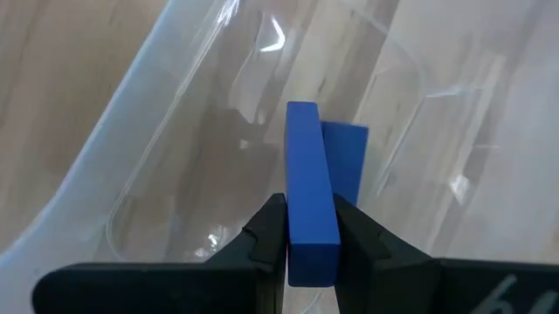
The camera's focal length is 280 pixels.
| depth at the purple bar located at column 312, row 196 | 88mm |
| more remote of the surface at column 50, row 137 and the surface at column 444, row 105 | The surface at column 444, row 105 |
| the surface at column 534, row 82 camera range | 195mm |
| estimated depth of the surface at column 24, row 298 | 130mm |
